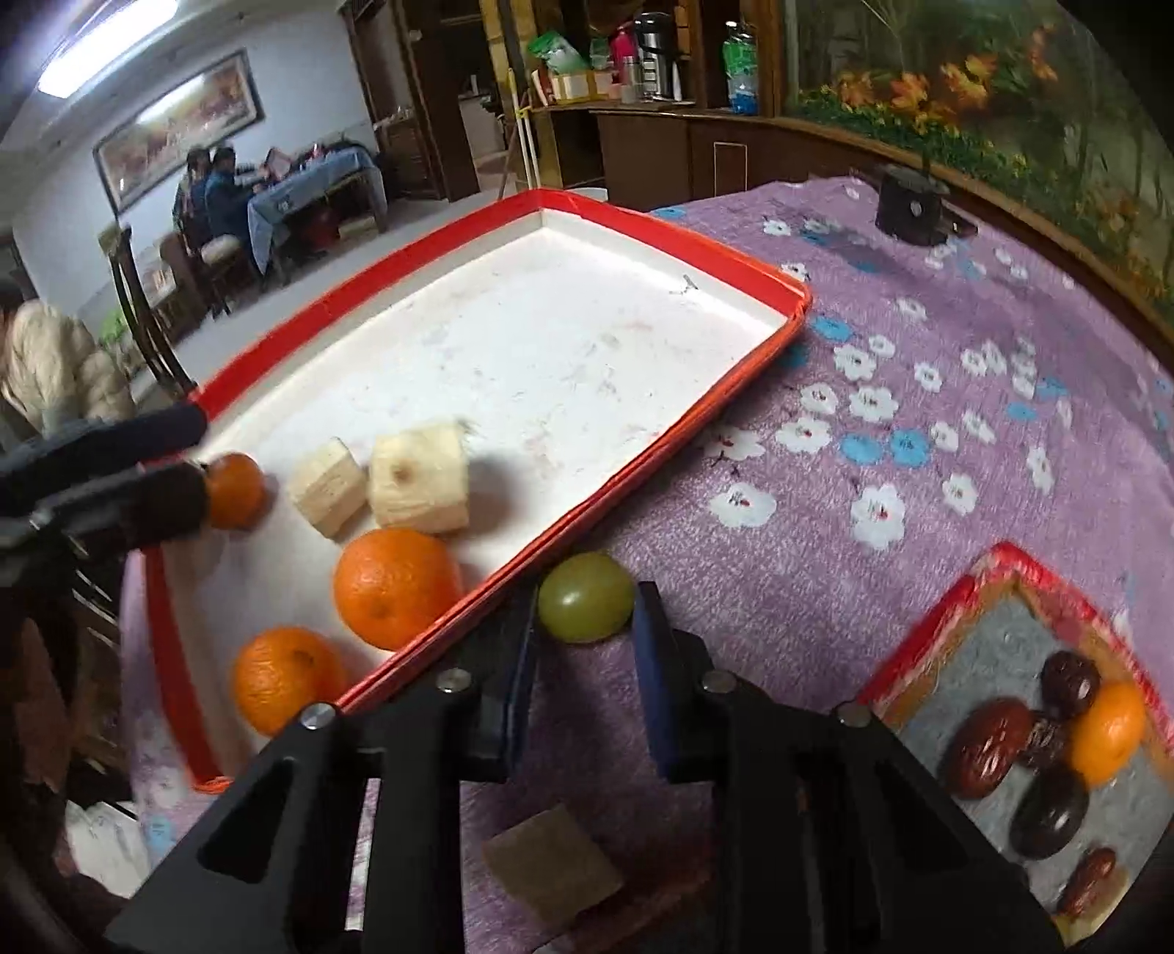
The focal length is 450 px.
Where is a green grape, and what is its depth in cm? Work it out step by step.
Pixel: (588, 594)
Edge pixels: (538, 597), (634, 597)
Size in pixels = 634 − 538 = 96 px
Physical size ≈ 2.5 cm
Distance = focal length × physical size ÷ size in pixels = 450 × 2.5 ÷ 96 = 11.7 cm
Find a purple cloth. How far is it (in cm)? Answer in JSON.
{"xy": [955, 402], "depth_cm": 15.7}
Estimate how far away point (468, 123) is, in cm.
334.0
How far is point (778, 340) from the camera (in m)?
0.151
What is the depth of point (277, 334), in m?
0.199
